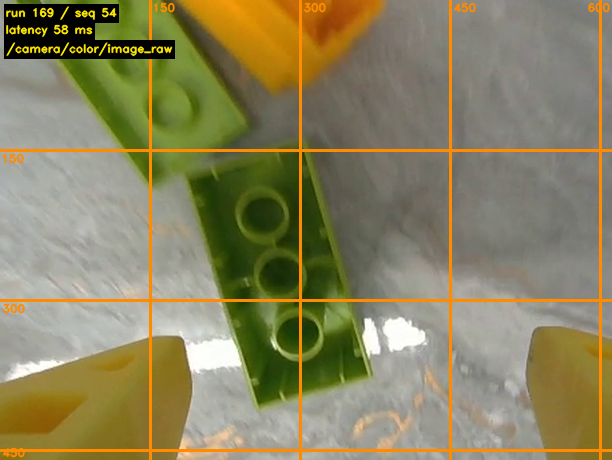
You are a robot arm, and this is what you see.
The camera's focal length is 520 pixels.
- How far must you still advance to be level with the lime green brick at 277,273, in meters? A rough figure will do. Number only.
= 0.04
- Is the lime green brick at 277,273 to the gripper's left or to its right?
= left
